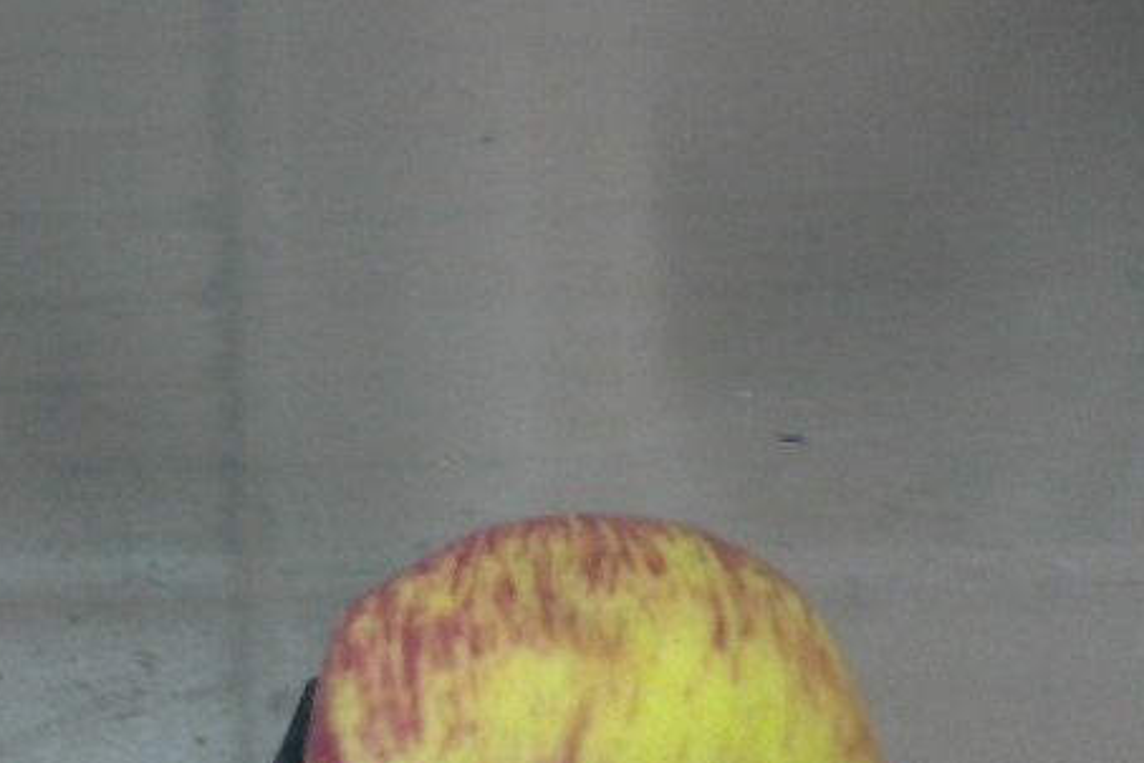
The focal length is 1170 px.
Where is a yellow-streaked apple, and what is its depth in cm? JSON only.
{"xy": [584, 718], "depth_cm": 10.9}
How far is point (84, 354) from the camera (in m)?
0.291
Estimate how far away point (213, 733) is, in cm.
29.9
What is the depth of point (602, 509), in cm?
29.2
